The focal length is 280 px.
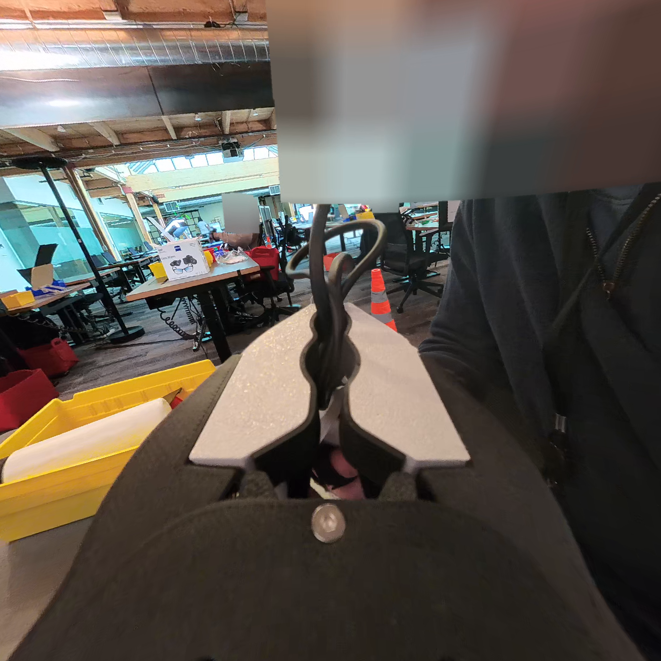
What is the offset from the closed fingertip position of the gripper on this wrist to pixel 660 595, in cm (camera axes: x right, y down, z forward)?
(24.7, 20.9, 6.5)

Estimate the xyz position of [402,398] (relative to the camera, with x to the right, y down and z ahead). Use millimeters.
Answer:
(20, 19, 78)

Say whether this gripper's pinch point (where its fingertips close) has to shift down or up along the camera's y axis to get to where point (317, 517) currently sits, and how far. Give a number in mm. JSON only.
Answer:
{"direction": "down", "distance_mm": 44}

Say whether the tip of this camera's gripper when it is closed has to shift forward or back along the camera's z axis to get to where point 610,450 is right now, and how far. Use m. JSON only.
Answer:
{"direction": "forward", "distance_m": 0.078}

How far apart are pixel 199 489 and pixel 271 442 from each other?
1.7 centimetres

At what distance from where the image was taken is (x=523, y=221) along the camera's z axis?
0.924 ft

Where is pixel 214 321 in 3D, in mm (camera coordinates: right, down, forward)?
(-747, -59, 1793)

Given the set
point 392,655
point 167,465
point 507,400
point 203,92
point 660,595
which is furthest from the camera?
point 203,92

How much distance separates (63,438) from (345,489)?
16.92 inches

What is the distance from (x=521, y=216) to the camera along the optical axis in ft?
0.928

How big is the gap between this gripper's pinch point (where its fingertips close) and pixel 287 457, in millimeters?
86

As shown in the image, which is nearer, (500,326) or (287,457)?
(287,457)

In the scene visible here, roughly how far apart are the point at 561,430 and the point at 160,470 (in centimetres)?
32.0

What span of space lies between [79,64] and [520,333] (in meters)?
4.238

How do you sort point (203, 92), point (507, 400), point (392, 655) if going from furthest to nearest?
1. point (203, 92)
2. point (507, 400)
3. point (392, 655)

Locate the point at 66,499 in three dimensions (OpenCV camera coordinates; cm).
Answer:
(-34.5, 22.1, 36.2)

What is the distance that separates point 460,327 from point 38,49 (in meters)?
4.173

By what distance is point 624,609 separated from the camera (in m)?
0.225

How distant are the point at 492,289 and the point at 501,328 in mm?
47

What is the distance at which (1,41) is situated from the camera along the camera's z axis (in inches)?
91.48

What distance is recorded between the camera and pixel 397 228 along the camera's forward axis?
263.3 cm

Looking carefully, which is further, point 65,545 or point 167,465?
point 65,545

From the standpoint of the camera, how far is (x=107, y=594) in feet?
0.135

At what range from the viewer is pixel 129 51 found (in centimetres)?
263.0

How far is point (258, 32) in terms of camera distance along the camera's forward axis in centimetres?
289.9

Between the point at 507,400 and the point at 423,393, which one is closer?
the point at 423,393

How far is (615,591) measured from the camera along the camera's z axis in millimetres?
231
